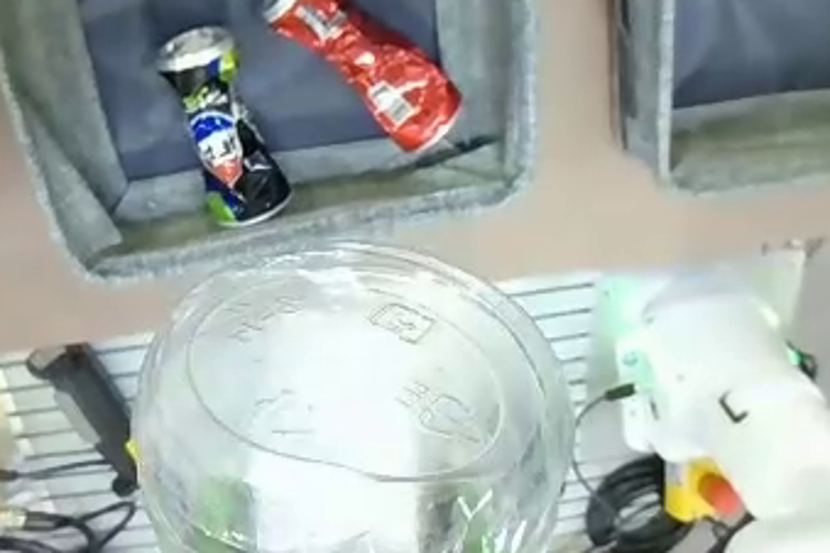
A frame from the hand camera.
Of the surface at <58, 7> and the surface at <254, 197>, the surface at <254, 197> is higher.
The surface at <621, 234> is 0.0 cm above the table.
